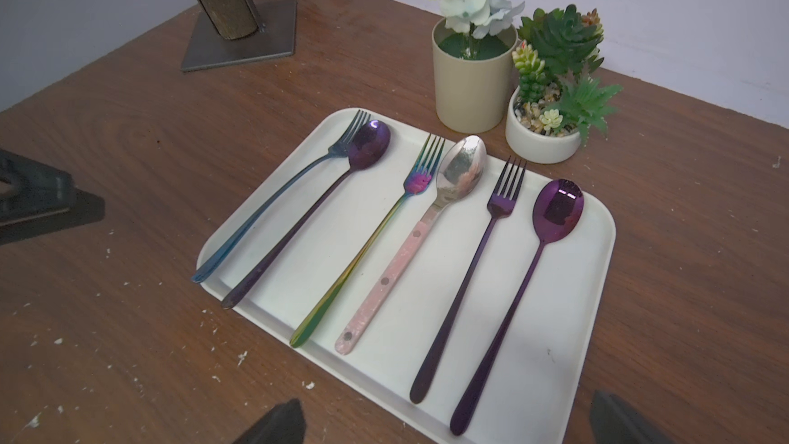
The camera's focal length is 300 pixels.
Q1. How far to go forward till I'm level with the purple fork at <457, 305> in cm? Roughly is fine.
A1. 14

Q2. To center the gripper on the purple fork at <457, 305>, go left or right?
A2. right

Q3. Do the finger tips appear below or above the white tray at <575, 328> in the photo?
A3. Below.

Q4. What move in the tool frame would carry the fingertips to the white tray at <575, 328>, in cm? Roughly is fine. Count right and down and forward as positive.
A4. (10, 7, 12)

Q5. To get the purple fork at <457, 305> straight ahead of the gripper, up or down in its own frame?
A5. down

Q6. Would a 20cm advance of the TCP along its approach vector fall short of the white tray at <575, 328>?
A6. No.

